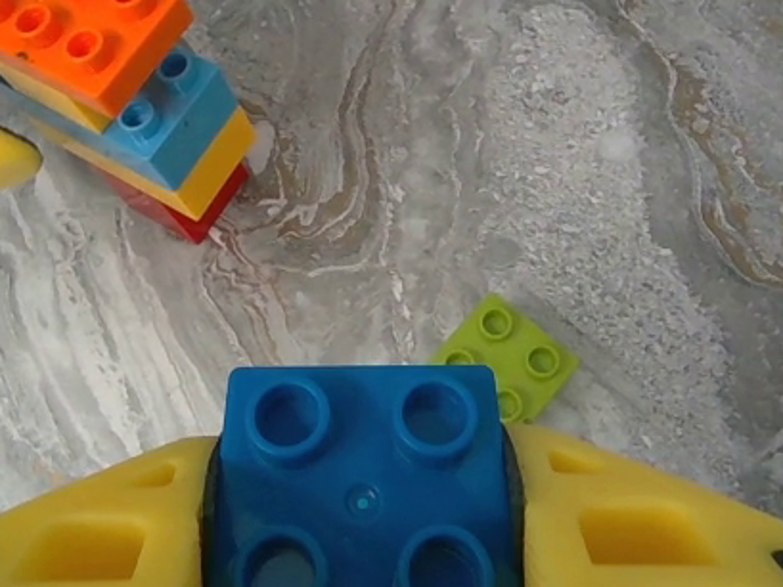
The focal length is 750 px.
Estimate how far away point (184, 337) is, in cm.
24.4
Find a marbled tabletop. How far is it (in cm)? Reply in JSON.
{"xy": [693, 18], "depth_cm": 26.9}
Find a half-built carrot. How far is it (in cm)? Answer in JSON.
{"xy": [110, 75], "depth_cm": 16.0}
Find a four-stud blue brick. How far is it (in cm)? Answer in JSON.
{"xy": [364, 505], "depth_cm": 7.7}
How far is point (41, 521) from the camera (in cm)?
7.1
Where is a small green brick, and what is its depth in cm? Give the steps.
Location: (508, 358)
Edges: (461, 324), (553, 399)
Size in pixels = √((553 - 461)² + (399 - 324)²) = 119 px
Physical size ≈ 3.2 cm
Depth = focal length · physical size / size in pixels = 750 · 3.2 / 119 = 20.2 cm
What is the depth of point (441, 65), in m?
0.275
